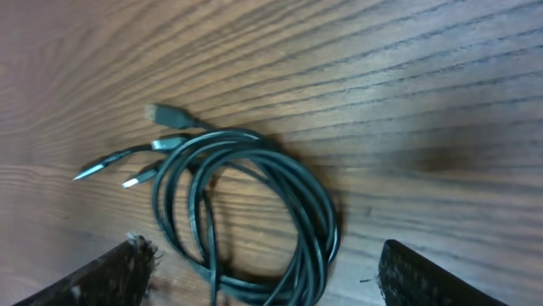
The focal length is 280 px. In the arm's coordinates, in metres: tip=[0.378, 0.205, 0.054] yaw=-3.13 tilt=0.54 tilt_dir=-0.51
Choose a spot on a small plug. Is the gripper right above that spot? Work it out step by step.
Small plug: pixel (146, 174)
Where the gripper would land: (317, 204)
Offset right in the image ≈ -0.135 m
Offset up in the image ≈ -0.002 m
Image right, in the arm's axes = (cos(yaw), sin(yaw)) = (cos(-3.13), sin(-3.13)) = (-1.000, -0.012)
Image up, in the arm's axes = (-sin(yaw), cos(yaw)) = (0.012, -1.000)
Move = offset right × image right + offset up × image up = -0.135 × (-1.000, -0.012) + (-0.002) × (0.012, -1.000) = (0.135, 0.004) m
Goal = tip + move = (0.378, 0.205) + (0.135, 0.004) = (0.513, 0.209) m
Length of the move = √(0.135² + 0.004²) = 0.135 m
Lined up (within 0.02 m)? 0.135 ≥ 0.02, so no
